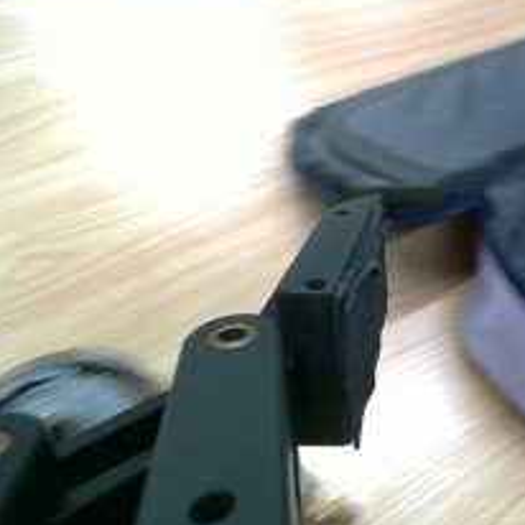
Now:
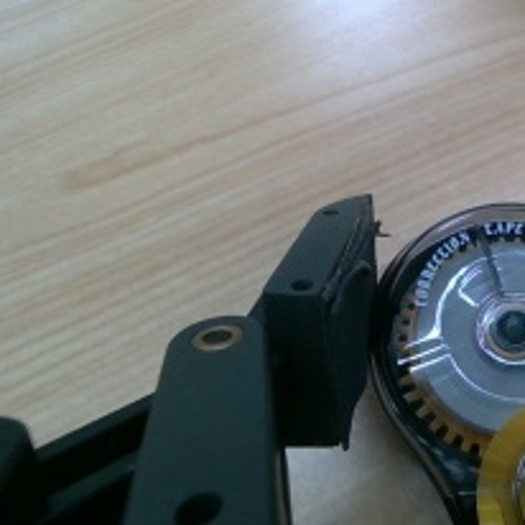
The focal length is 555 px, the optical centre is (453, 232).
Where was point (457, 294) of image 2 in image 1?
out of view
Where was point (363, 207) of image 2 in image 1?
on the gripper
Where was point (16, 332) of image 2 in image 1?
out of view
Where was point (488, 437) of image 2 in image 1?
out of view
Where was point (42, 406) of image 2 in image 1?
out of view
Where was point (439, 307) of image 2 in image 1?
out of view
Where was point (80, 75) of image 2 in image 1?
out of view
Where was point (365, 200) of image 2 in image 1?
on the gripper
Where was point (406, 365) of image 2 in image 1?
out of view
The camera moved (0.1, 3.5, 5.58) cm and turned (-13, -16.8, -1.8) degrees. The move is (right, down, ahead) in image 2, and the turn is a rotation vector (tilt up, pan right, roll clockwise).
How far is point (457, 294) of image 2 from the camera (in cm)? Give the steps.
In image 1: out of view, so can't triangulate
Depth by eye: about 8.7 cm
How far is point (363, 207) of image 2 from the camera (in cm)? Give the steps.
In image 1: it moves with the camera, so can't triangulate
Depth by eye: about 9.2 cm
